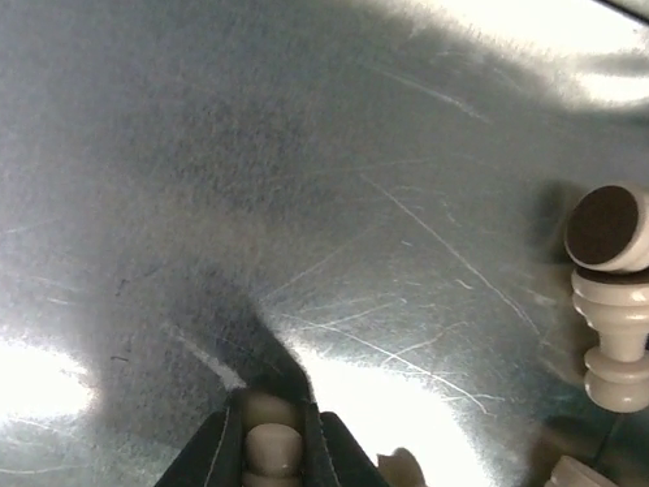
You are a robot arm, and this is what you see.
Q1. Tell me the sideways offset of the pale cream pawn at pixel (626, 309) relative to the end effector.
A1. My estimate is 0.060 m to the right.

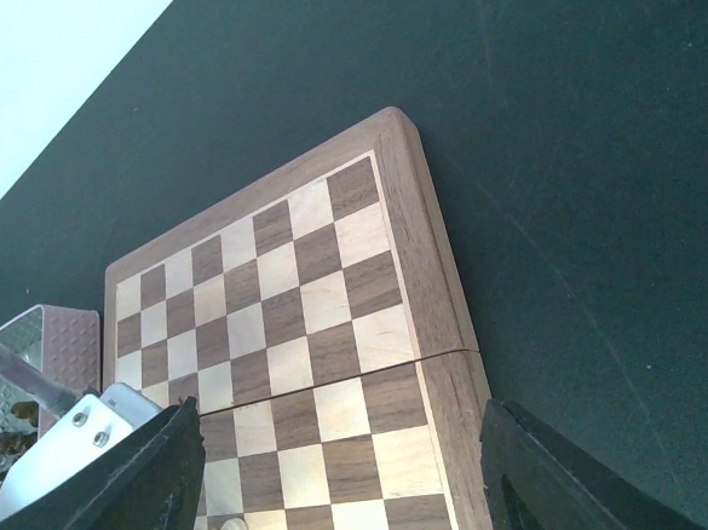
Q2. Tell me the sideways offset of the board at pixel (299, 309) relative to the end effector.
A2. My estimate is 0.022 m to the left.

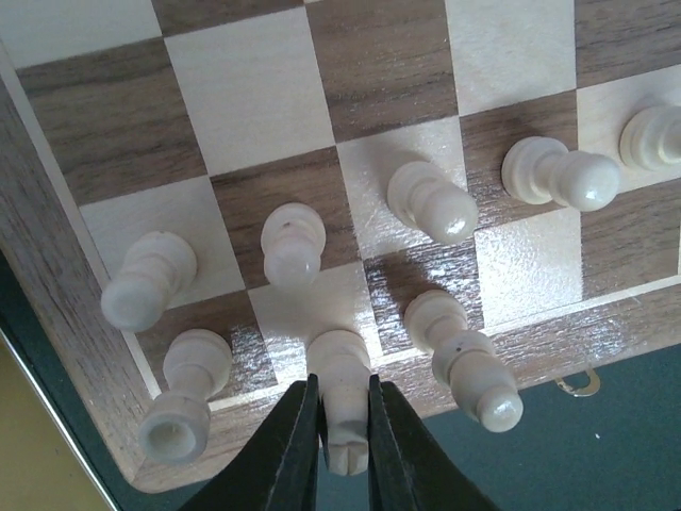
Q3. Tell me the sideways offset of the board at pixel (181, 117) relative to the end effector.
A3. My estimate is 0.037 m to the left.

